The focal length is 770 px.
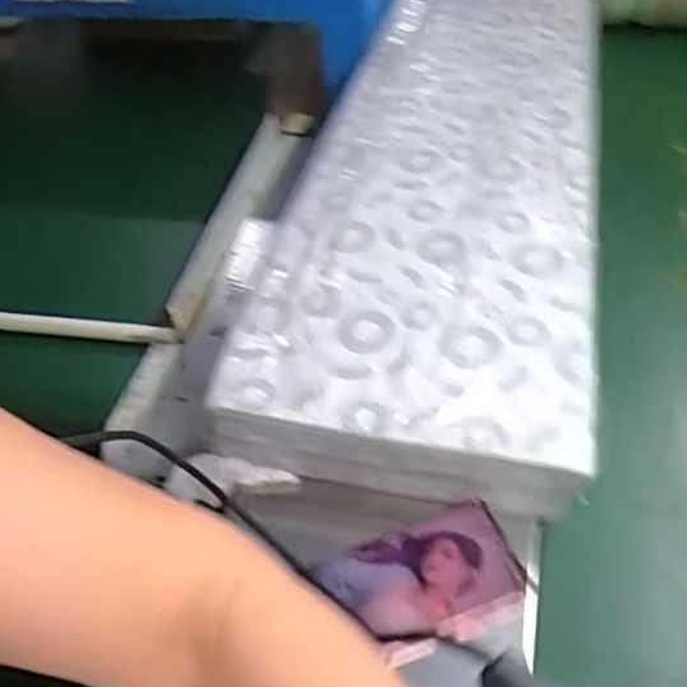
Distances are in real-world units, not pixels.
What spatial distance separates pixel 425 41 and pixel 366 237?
1.479 feet

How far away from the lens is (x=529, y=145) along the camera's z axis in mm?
843

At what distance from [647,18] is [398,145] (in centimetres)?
69.2

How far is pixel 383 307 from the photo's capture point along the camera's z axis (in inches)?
26.17

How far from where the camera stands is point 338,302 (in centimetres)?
67.3

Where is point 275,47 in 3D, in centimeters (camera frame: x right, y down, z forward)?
(-10.3, -44.7, 113.4)

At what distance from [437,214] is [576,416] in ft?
0.880

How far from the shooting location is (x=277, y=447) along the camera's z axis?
60.6 centimetres

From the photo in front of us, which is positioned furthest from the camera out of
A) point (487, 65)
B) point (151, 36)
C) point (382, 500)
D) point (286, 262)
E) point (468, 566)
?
point (151, 36)

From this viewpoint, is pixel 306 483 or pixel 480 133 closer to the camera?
pixel 306 483

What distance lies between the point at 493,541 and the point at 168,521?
1.076ft

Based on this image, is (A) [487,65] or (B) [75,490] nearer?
(B) [75,490]

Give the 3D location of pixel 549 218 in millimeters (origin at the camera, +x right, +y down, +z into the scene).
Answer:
(202, -122, 742)

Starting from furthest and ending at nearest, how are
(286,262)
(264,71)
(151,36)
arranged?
(151,36), (264,71), (286,262)

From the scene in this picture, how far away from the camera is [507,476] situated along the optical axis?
22.24 inches

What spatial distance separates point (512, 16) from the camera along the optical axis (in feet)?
3.547

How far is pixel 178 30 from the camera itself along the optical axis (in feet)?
4.166

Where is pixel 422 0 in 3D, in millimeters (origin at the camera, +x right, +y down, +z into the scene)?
(120, -523, 1140)

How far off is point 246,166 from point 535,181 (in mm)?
515

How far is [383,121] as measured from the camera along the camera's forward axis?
2.883 feet

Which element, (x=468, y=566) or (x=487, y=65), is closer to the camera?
(x=468, y=566)

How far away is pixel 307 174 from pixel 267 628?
0.607 m

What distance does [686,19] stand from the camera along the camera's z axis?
124.6 cm
